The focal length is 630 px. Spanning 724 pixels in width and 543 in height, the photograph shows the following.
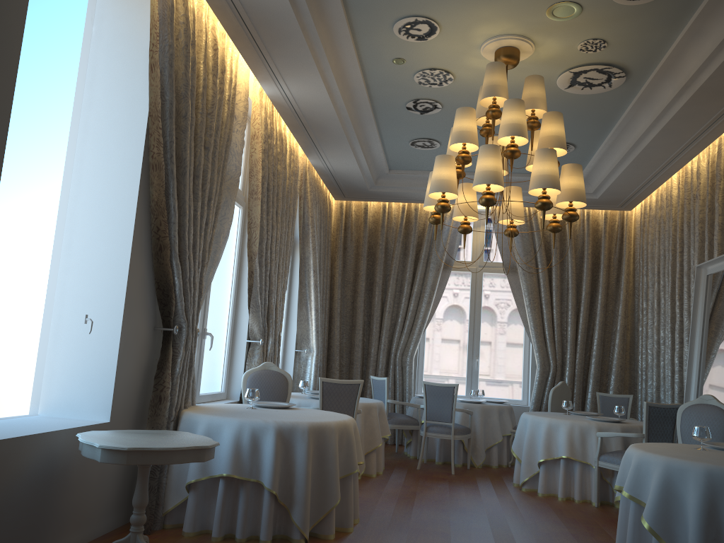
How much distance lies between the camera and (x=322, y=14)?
5.43 m

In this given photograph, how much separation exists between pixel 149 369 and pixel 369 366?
19.3 ft

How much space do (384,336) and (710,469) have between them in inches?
269

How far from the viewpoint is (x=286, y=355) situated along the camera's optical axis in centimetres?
953

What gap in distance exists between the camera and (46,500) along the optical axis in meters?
3.65

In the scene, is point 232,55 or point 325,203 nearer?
point 232,55

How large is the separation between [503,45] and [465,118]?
2.96ft

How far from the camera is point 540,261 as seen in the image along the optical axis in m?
10.3

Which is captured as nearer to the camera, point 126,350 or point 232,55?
point 126,350

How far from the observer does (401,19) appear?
18.2ft

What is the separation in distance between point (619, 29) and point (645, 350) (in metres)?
5.57

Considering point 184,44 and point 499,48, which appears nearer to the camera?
point 184,44

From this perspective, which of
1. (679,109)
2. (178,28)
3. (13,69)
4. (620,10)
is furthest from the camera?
(679,109)

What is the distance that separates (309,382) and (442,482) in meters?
2.97

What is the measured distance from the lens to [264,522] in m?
4.35

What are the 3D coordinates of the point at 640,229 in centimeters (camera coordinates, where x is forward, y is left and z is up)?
(999, -444, 67)

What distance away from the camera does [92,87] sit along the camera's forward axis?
4.71 m

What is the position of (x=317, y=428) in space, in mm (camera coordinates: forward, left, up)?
(4635, 332, -1158)

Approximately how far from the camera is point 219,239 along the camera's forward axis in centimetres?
583

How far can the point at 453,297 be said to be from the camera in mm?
17318

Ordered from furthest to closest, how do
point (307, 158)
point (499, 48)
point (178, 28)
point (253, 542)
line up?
point (307, 158)
point (499, 48)
point (178, 28)
point (253, 542)

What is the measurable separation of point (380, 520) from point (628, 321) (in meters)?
6.66

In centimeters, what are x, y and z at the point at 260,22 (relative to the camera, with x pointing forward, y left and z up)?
(529, 86, 210)
